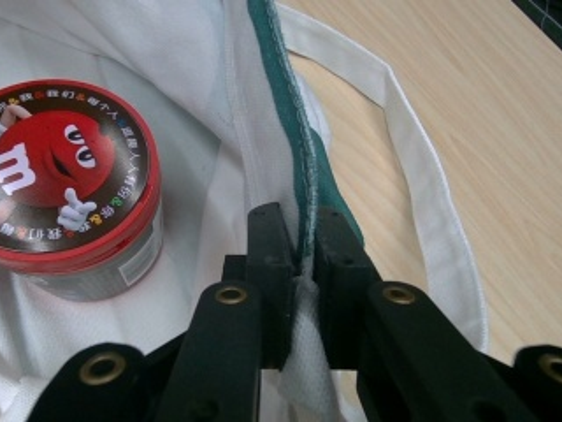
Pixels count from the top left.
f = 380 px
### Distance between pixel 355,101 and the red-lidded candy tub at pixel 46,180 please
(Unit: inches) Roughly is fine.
About 8 inches, straight-line.

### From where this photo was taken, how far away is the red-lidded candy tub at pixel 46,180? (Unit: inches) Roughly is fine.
4 inches or so.

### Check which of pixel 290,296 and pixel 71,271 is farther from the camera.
Pixel 71,271, by depth.

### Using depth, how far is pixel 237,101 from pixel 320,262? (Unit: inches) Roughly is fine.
Around 3 inches.

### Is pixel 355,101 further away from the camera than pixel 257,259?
Yes

